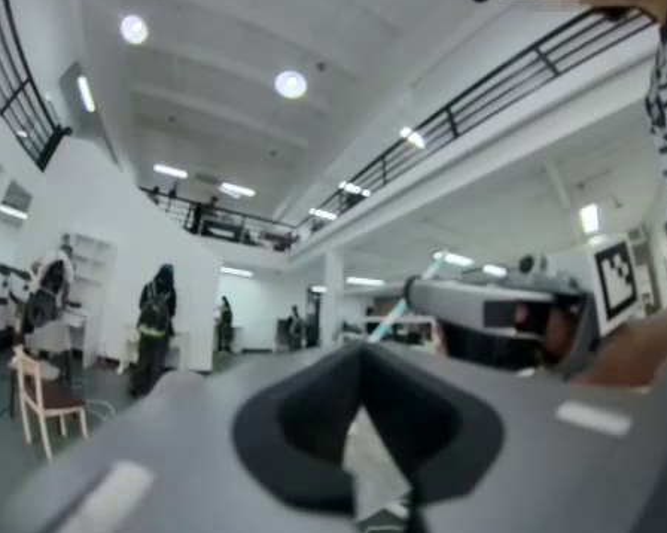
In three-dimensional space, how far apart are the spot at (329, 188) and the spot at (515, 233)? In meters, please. About 6.02 metres
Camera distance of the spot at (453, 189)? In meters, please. About 2.01 metres
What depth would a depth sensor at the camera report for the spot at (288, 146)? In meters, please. About 6.16 metres
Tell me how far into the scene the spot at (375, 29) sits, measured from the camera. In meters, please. About 2.71 metres
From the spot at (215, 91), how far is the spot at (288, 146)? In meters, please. About 2.57 metres
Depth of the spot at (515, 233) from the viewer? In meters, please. About 3.36 metres
